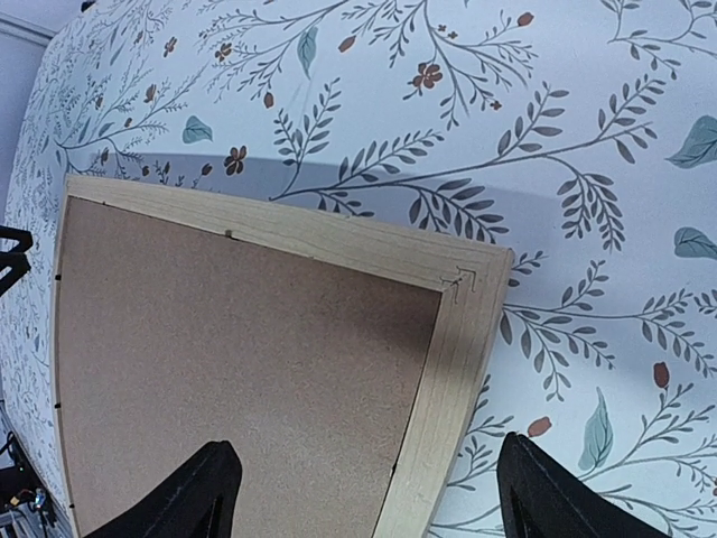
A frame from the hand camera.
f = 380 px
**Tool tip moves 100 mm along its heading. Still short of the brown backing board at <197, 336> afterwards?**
No

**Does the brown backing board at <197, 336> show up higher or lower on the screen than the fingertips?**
Higher

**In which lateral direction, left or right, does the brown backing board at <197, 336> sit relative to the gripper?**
Left

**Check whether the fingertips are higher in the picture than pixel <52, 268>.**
No

